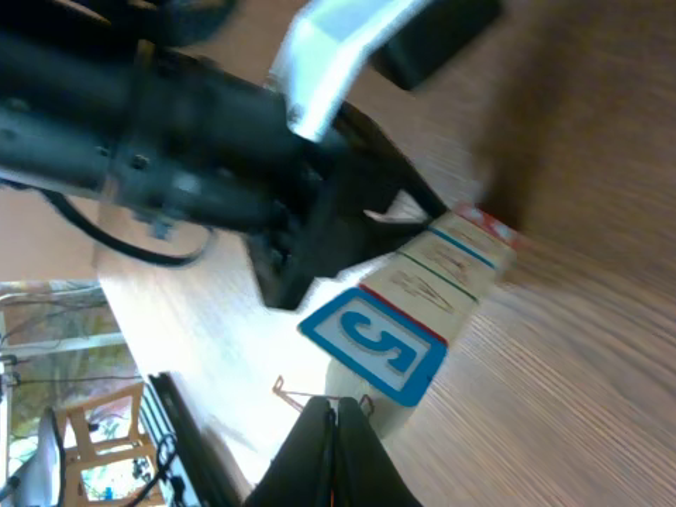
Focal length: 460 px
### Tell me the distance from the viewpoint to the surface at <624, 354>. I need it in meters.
0.181 m

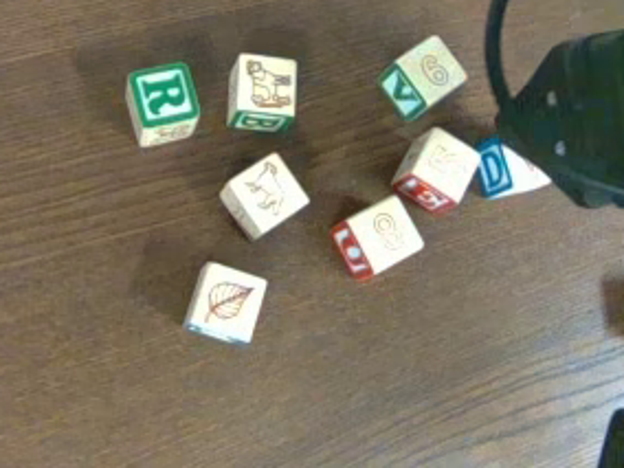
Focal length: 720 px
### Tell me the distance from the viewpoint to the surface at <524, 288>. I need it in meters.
0.410 m

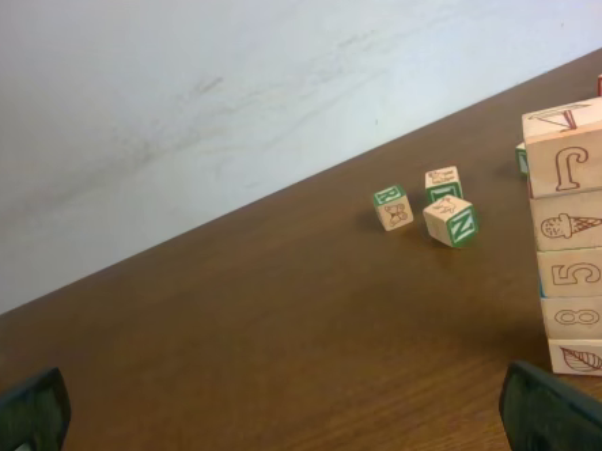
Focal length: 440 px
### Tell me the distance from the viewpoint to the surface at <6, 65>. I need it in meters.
0.515 m

